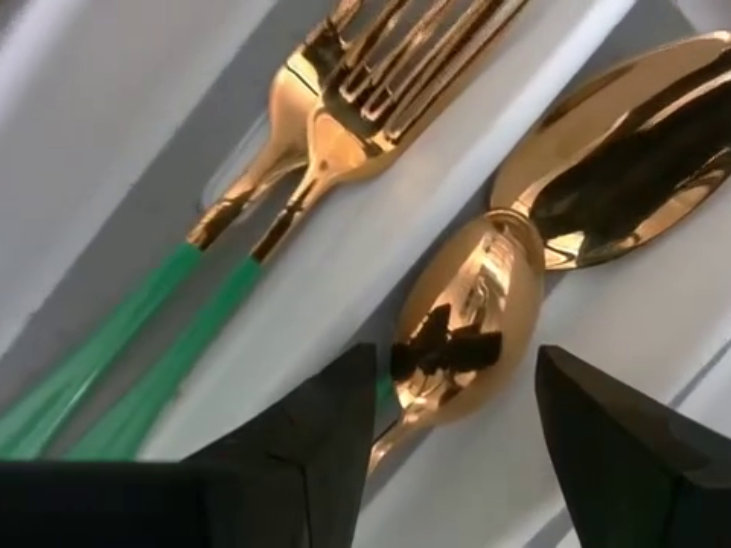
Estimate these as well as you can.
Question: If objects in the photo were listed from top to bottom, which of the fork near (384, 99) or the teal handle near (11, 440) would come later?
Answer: The teal handle

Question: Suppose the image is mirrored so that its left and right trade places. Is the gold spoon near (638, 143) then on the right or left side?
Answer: Left

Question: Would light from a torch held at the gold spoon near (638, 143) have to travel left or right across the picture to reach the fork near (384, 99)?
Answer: Left

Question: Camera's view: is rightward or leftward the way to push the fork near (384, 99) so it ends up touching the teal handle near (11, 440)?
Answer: Leftward

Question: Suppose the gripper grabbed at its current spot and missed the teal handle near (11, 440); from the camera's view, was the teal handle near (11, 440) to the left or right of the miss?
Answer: Left

